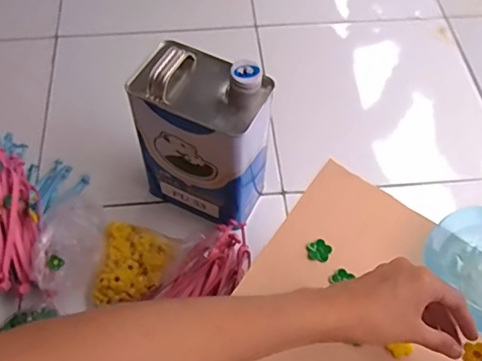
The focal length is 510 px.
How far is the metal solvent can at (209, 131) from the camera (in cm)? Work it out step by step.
Opposite edges: (199, 49), (200, 215)
Real span ≈ 23.4 cm
Apparent span = √((200 - 199)² + (215 - 49)²) = 166 px
Distance from the camera = focal length · real span / apparent span = 510 · 23.4 / 166 = 71.9 cm
